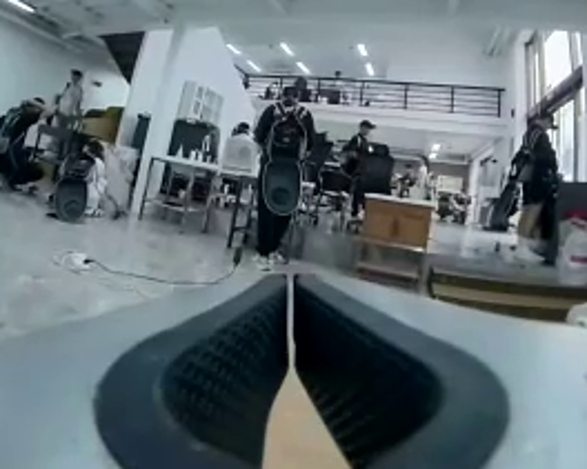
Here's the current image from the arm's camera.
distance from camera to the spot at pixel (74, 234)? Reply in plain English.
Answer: The spot at pixel (74, 234) appears at a camera distance of 2.56 metres.
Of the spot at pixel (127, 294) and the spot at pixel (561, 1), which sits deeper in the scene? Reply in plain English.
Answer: Of the spot at pixel (127, 294) and the spot at pixel (561, 1), the one sitting further away is the spot at pixel (561, 1).
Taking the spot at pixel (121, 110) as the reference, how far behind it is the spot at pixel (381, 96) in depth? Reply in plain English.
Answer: Seen from the camera, the spot at pixel (381, 96) lies further off than the spot at pixel (121, 110) by about 1.73 metres.
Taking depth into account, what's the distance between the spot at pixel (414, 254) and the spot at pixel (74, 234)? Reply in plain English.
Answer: Between the spot at pixel (414, 254) and the spot at pixel (74, 234), the distance is 2.90 metres.
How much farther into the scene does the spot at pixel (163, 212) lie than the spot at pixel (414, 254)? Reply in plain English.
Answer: Behind the spot at pixel (414, 254), at a greater camera distance, sits the spot at pixel (163, 212), by 1.15 metres.
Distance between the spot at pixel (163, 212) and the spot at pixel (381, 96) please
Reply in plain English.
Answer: The spot at pixel (163, 212) and the spot at pixel (381, 96) sit about 4.56 metres from each other.
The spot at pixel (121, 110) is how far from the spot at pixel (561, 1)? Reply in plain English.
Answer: The distance separating the spot at pixel (561, 1) and the spot at pixel (121, 110) is roughly 5.70 metres.
